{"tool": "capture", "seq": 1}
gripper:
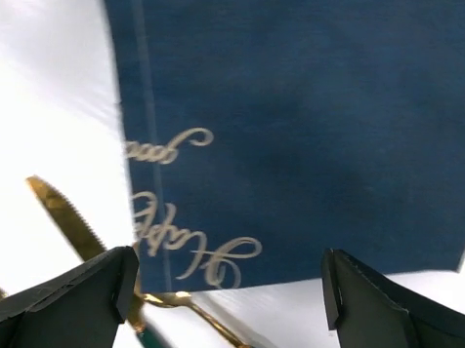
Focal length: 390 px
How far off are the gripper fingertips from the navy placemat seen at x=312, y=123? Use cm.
About 11 centimetres.
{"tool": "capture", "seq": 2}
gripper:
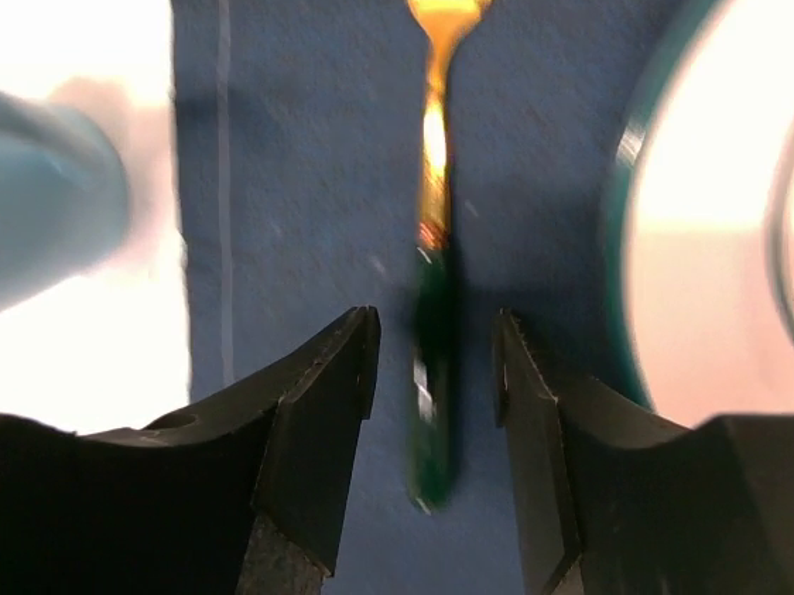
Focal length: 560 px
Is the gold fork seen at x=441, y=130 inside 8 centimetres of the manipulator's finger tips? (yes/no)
Yes.
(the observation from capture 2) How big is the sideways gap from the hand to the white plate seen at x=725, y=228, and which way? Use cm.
Right by 6 centimetres.
